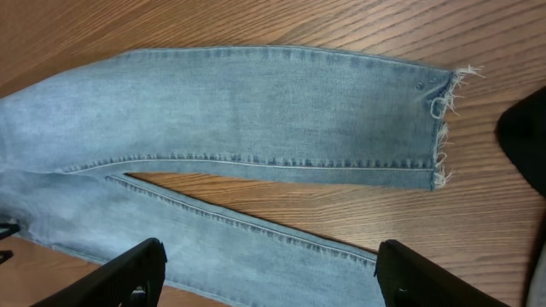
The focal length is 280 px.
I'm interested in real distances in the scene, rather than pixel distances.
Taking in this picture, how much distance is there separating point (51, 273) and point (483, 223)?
82.7 cm

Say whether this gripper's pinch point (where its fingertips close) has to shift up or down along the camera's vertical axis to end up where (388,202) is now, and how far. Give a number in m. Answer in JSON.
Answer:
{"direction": "down", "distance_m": 0.022}

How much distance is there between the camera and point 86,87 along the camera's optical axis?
15.62 inches

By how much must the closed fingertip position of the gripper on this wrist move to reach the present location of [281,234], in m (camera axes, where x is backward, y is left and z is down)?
(-0.279, -0.016, 0.077)

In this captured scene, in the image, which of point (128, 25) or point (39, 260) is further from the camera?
point (39, 260)

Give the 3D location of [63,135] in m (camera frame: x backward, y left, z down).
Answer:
(-0.432, 0.326, -0.027)

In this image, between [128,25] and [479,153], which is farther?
[128,25]

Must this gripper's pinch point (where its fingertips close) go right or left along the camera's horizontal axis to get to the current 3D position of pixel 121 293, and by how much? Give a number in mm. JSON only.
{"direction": "left", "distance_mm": 38}

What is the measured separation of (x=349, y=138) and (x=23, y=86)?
22.40 inches

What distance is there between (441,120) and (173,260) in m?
0.444

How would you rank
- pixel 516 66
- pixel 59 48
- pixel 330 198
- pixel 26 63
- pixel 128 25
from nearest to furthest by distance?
pixel 516 66, pixel 330 198, pixel 128 25, pixel 59 48, pixel 26 63

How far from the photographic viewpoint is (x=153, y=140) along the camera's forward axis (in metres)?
0.412

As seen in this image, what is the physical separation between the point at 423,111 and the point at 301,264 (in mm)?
246

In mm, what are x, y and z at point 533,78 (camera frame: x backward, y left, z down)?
(-239, -229, -65)

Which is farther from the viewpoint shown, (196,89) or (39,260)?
(39,260)

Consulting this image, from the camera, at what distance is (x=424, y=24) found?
256mm

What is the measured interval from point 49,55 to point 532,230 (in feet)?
2.245

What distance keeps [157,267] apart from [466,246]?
32.7cm

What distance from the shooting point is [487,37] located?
0.243 meters

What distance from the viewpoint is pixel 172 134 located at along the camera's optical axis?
39.7cm

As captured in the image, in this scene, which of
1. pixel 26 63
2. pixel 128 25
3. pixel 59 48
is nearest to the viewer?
pixel 128 25

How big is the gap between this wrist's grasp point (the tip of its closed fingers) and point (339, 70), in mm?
245

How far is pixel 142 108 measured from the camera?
39.6cm

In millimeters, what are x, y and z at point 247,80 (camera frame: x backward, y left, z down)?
(-333, 27, -86)

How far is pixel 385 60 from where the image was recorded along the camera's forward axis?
0.905 feet

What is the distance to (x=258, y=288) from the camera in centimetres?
41.7

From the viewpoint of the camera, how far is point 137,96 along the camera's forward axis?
1.282ft
